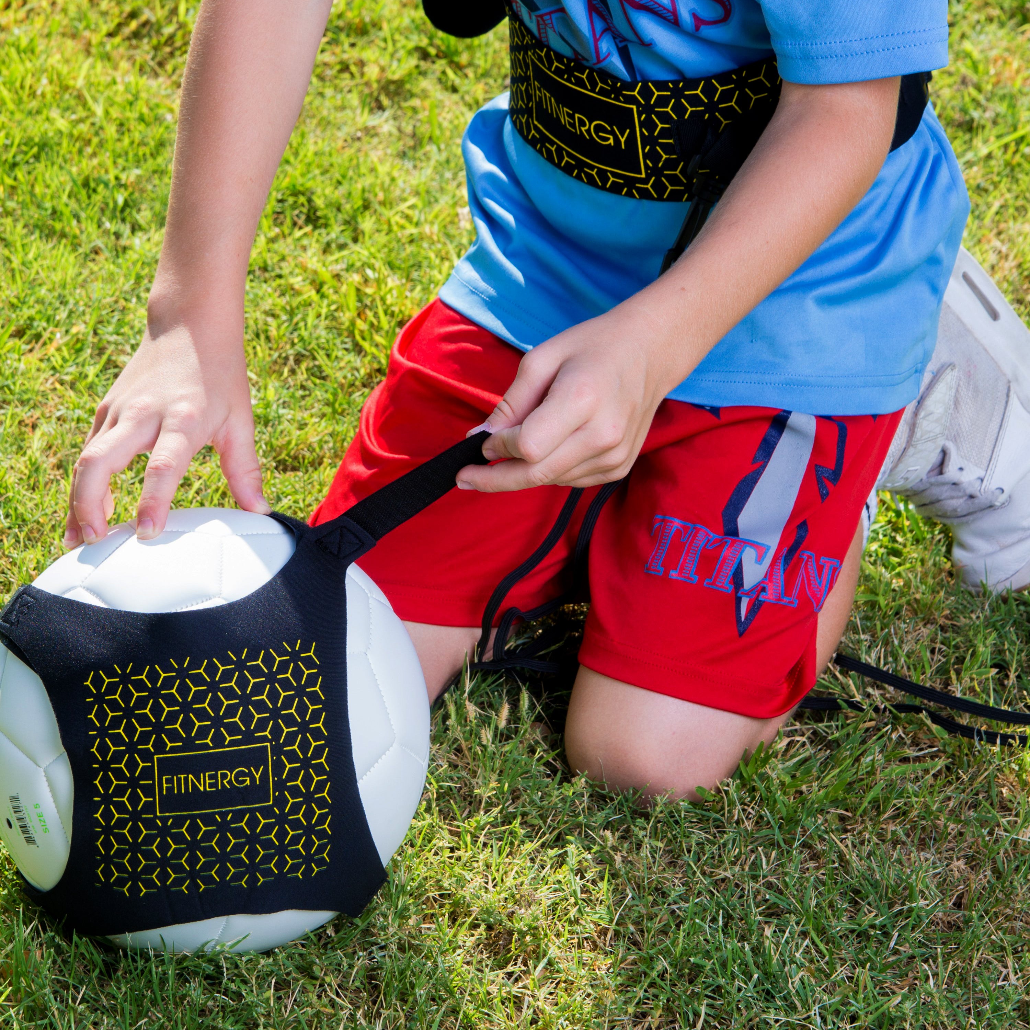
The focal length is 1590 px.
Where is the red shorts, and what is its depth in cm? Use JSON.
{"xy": [658, 536], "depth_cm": 91.0}
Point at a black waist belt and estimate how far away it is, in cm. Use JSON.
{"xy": [654, 124], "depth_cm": 86.8}
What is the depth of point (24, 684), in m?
0.764
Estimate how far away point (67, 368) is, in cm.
110.5
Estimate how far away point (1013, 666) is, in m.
0.996
